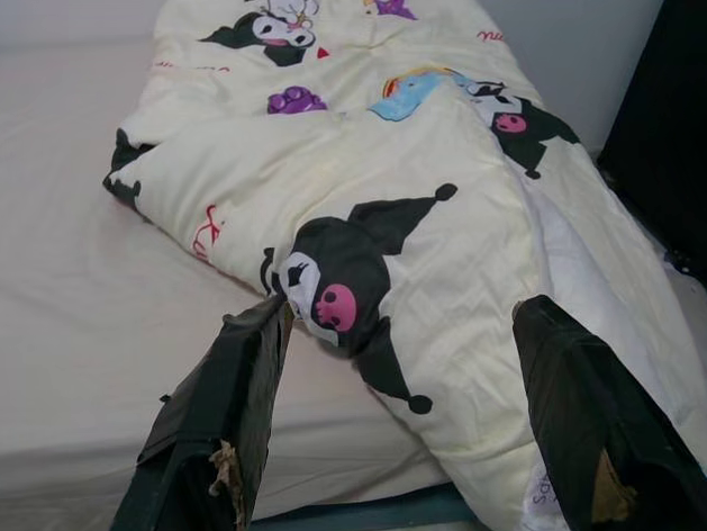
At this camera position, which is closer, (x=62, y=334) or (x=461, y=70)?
(x=62, y=334)

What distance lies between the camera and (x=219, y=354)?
0.078 meters

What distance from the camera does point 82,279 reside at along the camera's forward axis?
49.7cm

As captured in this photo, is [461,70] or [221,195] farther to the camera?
[461,70]

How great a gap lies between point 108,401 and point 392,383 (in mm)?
261

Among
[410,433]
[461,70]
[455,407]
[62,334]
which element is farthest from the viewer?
[461,70]

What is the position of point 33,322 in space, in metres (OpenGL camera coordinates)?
(-0.327, -0.058, -0.466)

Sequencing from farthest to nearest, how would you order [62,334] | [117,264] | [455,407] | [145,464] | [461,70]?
[461,70] > [117,264] > [62,334] > [455,407] > [145,464]

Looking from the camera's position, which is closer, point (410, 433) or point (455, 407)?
point (455, 407)

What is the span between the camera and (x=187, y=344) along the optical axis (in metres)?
0.441

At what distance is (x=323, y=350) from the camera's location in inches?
16.90

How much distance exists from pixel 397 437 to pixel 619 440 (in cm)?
36.3

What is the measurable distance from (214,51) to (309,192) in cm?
46.2

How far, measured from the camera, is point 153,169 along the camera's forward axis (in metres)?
0.492

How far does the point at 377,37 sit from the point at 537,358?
787mm

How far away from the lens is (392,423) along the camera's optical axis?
39.8 centimetres

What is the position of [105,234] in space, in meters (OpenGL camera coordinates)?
(-0.294, 0.037, -0.539)

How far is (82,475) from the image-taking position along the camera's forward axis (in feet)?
1.350

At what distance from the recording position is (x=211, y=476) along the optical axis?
6.5cm

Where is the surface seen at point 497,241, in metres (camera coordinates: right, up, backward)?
(0.107, 0.018, -0.334)

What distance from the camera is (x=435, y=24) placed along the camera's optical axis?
2.583 ft

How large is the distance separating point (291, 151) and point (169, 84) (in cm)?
32.6

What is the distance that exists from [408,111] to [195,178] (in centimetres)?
23.1
